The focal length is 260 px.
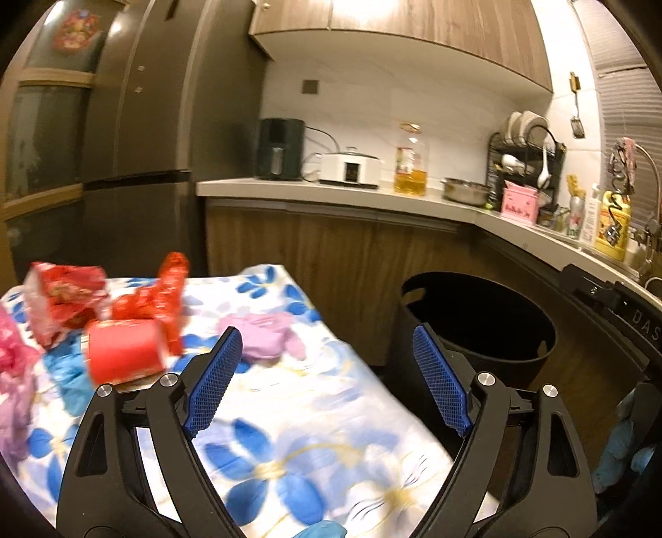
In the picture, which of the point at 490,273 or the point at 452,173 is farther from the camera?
the point at 452,173

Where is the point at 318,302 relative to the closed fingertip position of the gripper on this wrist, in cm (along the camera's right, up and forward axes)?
(-3.5, -10.7, 79.0)

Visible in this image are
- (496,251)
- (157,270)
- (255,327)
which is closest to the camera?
(255,327)

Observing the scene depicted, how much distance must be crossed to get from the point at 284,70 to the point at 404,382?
153.7cm

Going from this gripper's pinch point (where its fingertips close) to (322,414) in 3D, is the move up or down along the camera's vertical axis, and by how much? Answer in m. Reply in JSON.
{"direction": "down", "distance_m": 0.098}

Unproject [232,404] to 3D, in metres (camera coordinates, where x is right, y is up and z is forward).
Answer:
(-0.087, -0.127, 0.191)

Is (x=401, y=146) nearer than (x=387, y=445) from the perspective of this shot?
No

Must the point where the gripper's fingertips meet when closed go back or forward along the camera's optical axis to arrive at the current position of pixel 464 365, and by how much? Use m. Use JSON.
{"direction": "back", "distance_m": 0.053}

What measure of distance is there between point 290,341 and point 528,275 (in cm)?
54.4

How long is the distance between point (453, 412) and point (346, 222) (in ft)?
2.53

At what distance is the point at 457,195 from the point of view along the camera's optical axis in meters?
1.05

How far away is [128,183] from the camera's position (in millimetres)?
695

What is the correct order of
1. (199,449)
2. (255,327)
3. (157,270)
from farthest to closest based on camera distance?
(157,270)
(255,327)
(199,449)

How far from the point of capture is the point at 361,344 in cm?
97.7

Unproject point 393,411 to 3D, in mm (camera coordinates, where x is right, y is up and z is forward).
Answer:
(62, -140, 205)

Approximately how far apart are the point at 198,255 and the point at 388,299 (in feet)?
2.40

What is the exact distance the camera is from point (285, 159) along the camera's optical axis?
1.05 m

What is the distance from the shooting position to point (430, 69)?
98.2 cm

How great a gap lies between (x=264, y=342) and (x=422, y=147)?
42.94 inches

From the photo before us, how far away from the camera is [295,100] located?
117.0 cm

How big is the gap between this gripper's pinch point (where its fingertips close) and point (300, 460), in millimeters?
118

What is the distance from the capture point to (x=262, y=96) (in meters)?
1.16

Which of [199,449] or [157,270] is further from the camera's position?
[157,270]

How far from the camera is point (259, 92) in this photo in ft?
3.65

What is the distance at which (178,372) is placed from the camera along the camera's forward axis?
0.671ft

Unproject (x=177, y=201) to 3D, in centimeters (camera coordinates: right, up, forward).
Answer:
(-50.0, 20.6, 71.0)

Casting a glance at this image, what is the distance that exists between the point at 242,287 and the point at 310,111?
113.5 cm
